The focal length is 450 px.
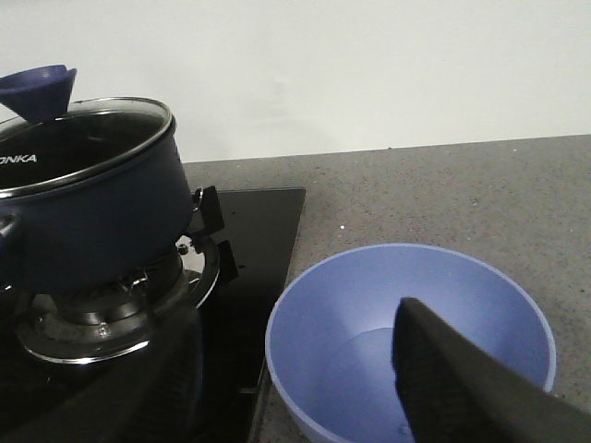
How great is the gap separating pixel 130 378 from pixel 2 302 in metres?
0.439

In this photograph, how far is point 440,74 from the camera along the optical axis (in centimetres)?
54.9

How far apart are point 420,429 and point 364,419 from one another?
193 millimetres

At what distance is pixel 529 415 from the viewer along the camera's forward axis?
0.216 feet

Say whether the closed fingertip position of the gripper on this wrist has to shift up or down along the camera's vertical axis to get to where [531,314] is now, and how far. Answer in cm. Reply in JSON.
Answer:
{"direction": "down", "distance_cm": 2.3}

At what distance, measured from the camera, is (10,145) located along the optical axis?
32.7 cm

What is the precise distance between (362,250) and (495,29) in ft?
1.165

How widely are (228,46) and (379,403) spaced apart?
1.476ft

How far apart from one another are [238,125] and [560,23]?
400 millimetres

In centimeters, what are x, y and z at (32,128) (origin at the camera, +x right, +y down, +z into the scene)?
(-20.2, -6.3, 34.5)

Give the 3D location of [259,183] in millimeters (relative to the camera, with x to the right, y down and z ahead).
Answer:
(-50, -36, 572)

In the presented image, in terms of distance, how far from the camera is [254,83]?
1.914 ft

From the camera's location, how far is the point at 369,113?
0.587 meters

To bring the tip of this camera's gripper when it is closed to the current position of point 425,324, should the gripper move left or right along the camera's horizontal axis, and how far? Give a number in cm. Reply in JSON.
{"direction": "right", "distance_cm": 2.6}

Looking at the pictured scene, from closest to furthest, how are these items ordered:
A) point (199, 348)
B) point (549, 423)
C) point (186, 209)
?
point (549, 423) → point (199, 348) → point (186, 209)

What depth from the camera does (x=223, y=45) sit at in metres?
0.563

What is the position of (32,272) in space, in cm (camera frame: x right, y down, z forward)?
(-18.1, 4.1, 31.0)

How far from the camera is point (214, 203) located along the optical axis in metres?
0.448

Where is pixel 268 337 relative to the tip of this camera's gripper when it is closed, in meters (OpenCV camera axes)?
(-0.018, 0.038, 0.133)

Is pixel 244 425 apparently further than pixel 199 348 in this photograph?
Yes

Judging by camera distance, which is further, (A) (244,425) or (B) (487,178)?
(B) (487,178)

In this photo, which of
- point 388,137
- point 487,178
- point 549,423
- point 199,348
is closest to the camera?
point 549,423

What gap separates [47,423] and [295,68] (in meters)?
0.543

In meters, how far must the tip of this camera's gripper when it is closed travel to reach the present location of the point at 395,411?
0.191

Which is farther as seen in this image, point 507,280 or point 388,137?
point 388,137

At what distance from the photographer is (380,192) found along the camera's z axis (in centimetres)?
51.3

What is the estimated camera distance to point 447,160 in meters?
0.554
